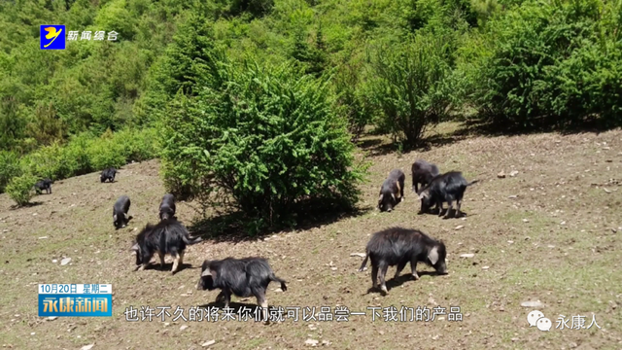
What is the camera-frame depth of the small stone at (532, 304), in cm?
577.9
